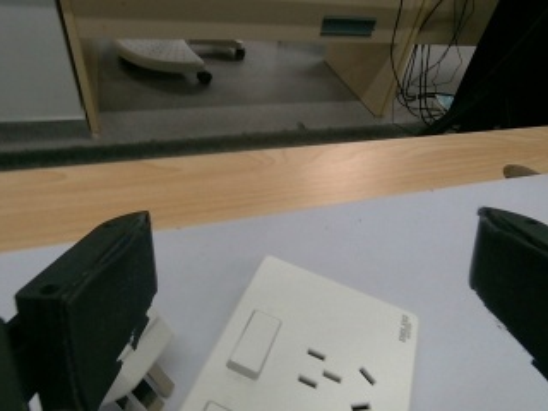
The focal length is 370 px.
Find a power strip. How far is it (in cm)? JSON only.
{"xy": [315, 346], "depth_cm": 16.5}
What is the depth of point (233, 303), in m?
0.202
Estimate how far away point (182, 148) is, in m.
1.318
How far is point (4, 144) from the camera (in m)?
1.185
